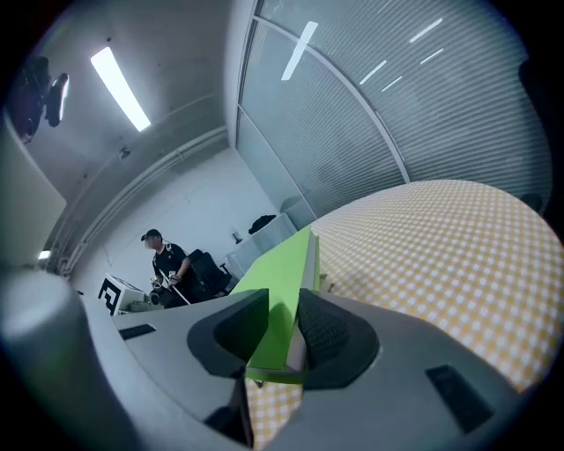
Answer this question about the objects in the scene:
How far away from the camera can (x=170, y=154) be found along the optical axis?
1.732m

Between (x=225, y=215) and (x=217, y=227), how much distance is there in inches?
11.27

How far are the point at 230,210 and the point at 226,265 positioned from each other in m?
1.097

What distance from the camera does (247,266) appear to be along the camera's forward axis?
80.38 inches

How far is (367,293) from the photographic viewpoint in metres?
0.199

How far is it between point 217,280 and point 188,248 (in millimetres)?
873

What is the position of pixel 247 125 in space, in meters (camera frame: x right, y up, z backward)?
(-0.480, 1.355, -1.548)

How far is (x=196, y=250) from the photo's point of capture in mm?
2184

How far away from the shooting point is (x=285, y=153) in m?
1.338

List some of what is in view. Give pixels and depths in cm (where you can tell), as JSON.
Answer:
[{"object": "green book", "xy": [282, 292]}, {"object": "person", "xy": [168, 265], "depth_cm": 128.4}]

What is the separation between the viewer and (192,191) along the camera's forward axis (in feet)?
7.603

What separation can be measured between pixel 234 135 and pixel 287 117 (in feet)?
4.788

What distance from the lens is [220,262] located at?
2.439 m

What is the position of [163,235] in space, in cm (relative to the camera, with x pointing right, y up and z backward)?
(-237.7, -22.3, -214.6)

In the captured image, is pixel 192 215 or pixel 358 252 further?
pixel 192 215

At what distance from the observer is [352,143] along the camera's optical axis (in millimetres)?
714

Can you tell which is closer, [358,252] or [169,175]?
[358,252]

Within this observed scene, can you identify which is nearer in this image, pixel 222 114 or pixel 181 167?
pixel 222 114
